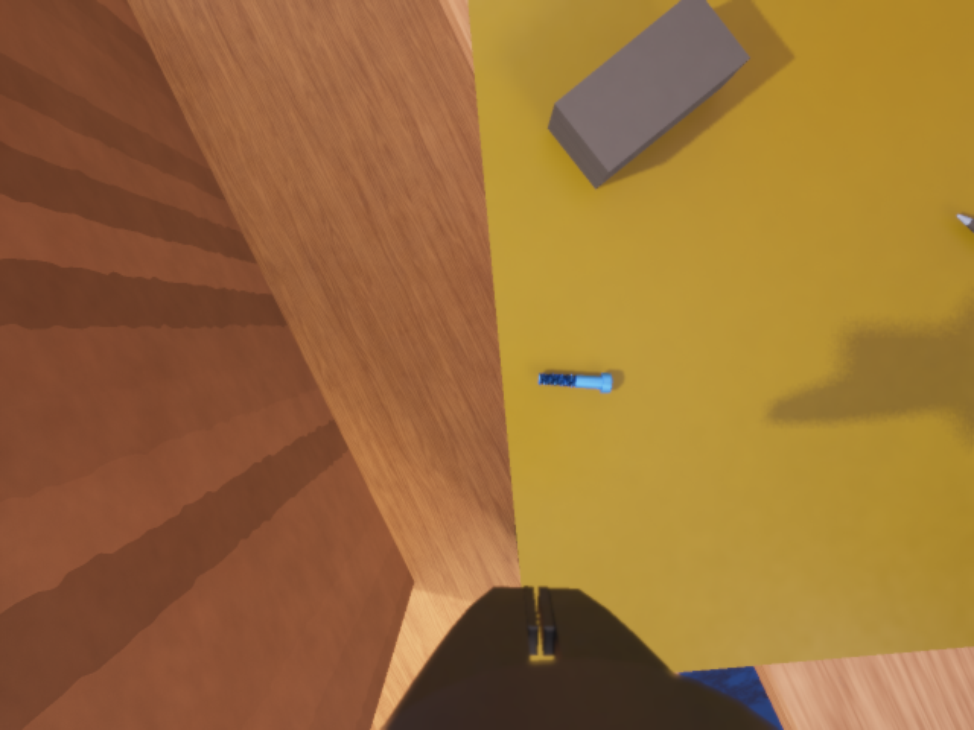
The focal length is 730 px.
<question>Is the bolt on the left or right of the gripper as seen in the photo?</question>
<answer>Right, no doubt.</answer>
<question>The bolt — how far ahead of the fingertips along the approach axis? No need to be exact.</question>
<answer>It's 114 mm.</answer>
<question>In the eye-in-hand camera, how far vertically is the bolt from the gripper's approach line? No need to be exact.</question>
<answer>That's 36 mm up, gripper frame.</answer>
